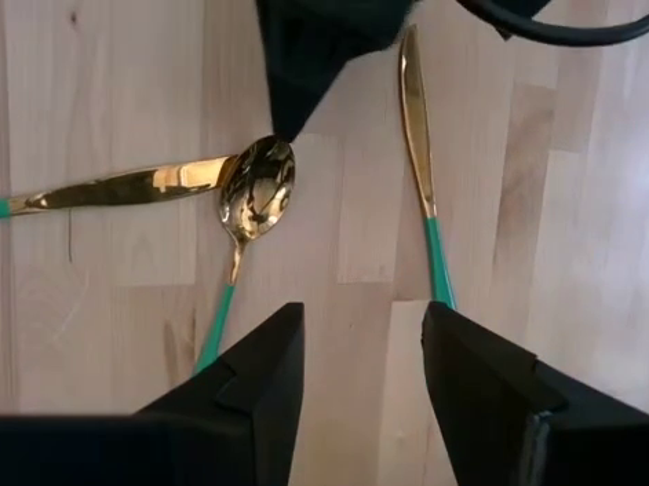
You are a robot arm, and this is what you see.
**Question:** If you traced a finger across the picture starting from its right side, would it hit the knife @ <121, 186> after the spoon @ <254, 192>?
**Answer:** yes

**Question:** To pass between the knife @ <121, 186> and the spoon @ <254, 192> without going around either, which side of the knife @ <121, 186> should the fingers skim past, right or left?
**Answer:** right

